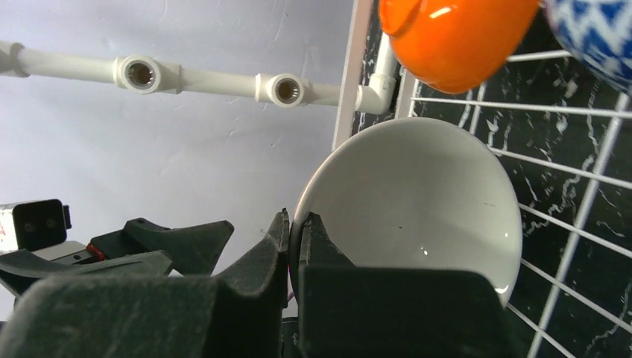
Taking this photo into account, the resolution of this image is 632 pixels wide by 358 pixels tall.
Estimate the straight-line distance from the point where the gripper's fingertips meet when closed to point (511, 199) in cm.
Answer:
10.4

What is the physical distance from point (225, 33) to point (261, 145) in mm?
210

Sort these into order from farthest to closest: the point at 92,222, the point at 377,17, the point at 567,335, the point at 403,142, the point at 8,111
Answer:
the point at 92,222
the point at 8,111
the point at 377,17
the point at 567,335
the point at 403,142

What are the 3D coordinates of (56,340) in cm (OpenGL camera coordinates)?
(-2.4, -1.5, -2.9)

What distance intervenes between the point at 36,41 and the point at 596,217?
2.401ft

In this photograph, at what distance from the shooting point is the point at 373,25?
0.507m

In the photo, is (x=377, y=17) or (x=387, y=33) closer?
(x=387, y=33)

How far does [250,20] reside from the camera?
22.23 inches

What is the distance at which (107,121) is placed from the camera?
1.876ft

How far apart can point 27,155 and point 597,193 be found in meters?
0.771

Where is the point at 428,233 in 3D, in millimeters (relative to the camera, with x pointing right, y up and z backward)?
(62, -28, -178)

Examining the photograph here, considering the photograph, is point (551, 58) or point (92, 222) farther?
point (92, 222)

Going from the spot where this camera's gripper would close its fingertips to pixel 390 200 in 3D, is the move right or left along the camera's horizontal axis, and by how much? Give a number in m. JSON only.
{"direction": "right", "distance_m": 0.047}

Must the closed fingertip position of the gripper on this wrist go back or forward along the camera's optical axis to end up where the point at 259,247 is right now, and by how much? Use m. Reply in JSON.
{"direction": "back", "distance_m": 0.049}

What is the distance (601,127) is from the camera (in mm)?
177

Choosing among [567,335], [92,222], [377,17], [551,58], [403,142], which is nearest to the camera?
[403,142]

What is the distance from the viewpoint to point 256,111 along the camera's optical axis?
2.027ft

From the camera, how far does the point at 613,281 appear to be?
16.7 centimetres

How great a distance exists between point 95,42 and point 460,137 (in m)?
0.612

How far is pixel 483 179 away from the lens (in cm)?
15.9

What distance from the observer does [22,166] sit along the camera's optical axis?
22.31 inches

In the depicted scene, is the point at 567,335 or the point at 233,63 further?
the point at 233,63

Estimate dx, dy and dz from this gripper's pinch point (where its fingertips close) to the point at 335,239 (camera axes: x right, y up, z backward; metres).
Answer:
(0.017, -0.011, -0.016)

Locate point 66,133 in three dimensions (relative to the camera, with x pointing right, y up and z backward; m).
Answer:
(-0.442, 0.087, -0.564)

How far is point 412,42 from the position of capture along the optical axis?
0.202 meters

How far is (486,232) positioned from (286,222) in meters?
0.108

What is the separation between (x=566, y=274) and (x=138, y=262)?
0.267 metres
